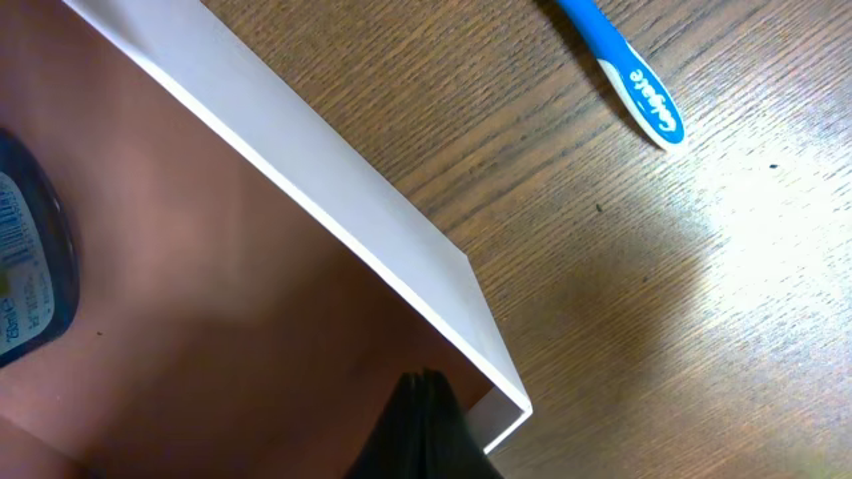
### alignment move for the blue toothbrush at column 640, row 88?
Right 74 mm; up 54 mm.

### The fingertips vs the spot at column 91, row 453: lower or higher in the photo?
Higher.

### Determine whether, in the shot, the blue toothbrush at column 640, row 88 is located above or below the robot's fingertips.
Above.

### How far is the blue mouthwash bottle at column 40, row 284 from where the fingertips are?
Roughly 145 mm.

